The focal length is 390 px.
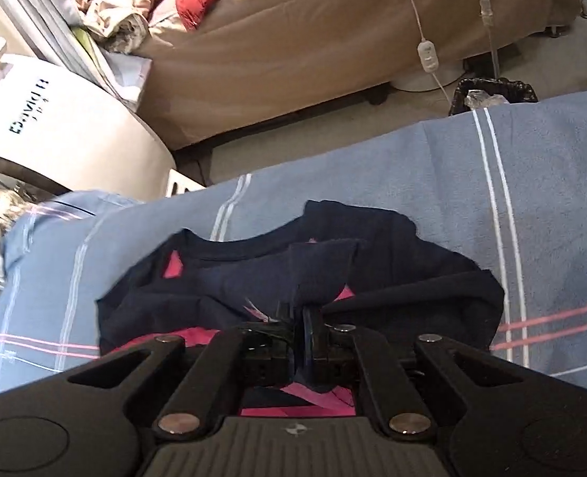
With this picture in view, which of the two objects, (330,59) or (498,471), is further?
(330,59)

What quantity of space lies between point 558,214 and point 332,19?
31.98 inches

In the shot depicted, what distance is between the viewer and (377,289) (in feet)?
1.007

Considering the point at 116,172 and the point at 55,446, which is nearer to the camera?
the point at 55,446

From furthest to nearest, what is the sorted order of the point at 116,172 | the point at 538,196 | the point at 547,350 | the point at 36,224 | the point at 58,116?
1. the point at 116,172
2. the point at 58,116
3. the point at 36,224
4. the point at 538,196
5. the point at 547,350

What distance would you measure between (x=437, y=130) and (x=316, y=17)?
667 millimetres

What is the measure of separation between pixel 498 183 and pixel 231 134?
127.5cm

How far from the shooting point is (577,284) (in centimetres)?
23.7

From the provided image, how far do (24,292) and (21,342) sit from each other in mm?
109

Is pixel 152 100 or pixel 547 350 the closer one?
pixel 547 350

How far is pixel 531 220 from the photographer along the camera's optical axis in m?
0.274

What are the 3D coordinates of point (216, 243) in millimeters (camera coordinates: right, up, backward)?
(-87, -6, -440)

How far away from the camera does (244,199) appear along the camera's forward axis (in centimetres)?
45.5

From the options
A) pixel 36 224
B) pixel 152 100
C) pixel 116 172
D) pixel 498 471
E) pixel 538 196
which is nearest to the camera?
pixel 498 471

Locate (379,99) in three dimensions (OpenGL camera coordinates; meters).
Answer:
(0.281, 0.454, -1.213)

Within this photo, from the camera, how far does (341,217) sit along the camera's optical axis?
1.169 ft

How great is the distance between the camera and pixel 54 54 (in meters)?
0.876

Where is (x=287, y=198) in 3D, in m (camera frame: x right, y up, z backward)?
(-0.006, 0.043, -0.422)

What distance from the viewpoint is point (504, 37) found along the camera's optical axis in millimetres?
857

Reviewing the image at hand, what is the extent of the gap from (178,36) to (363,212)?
0.879 meters

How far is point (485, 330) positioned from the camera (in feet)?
0.838

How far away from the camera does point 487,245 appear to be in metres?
0.288

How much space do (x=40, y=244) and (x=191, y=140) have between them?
785 millimetres
